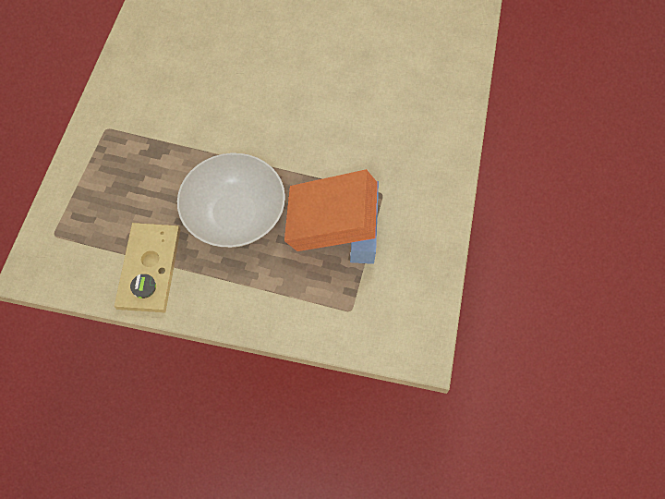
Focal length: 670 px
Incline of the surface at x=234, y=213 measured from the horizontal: 0°
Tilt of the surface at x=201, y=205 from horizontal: 34°
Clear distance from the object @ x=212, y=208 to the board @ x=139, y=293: 2 centimetres
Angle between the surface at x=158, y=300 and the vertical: 90°
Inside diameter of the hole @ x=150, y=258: 3 centimetres
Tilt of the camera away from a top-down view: 25°
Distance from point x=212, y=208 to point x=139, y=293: 19 centimetres
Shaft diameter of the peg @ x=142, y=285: 4 centimetres
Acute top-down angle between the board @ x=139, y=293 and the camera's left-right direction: 86°
